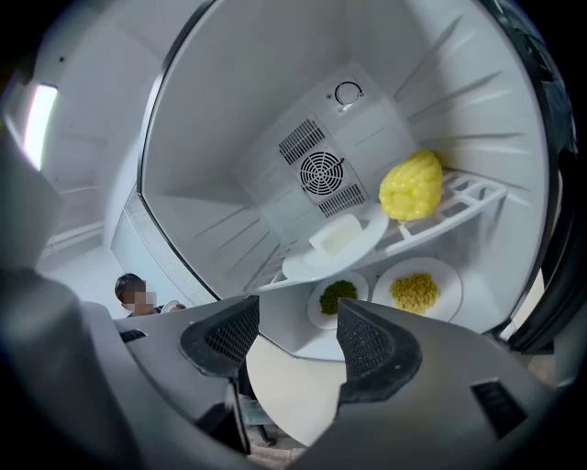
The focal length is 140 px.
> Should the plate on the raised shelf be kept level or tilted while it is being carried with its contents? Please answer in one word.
Level
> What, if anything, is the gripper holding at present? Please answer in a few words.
Nothing; the jaws are empty.
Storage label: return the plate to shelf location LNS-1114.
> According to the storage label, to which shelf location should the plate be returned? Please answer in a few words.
Shelf location LNS-1114
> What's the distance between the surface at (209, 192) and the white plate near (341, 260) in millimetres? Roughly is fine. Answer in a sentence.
The estimated distance from the white plate near (341, 260) to the surface at (209, 192) is 266 millimetres.
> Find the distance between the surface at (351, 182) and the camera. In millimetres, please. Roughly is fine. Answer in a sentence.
The camera sees the surface at (351, 182) at a depth of 234 millimetres.
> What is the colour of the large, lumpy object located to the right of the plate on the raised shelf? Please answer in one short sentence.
The lumpy object is yellow.
